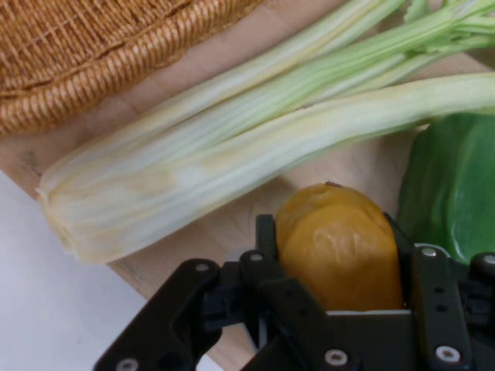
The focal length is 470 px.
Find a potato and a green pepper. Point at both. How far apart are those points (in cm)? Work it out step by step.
Potato: at (340, 247), depth ≈ 15.5 cm
Green pepper: at (452, 185), depth ≈ 20.4 cm
Gap across the image ≈ 6.1 cm
Depth gap = 20.4 - 15.5 = 4.9 cm
Total distance = √(gap across the image² + depth gap²) = √(6.1² + 4.9²) = 7.8 cm
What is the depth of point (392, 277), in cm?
15.3
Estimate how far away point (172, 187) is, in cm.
21.4
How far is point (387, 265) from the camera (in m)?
0.153
